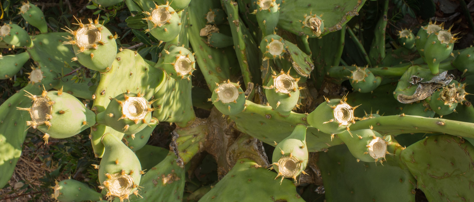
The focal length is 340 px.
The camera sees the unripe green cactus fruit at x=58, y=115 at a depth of 11 inches.
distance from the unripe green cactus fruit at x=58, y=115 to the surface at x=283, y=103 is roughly 8 inches
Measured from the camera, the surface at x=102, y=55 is 12 inches away.
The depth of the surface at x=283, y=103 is 13 inches.
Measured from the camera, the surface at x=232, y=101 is 14 inches away.
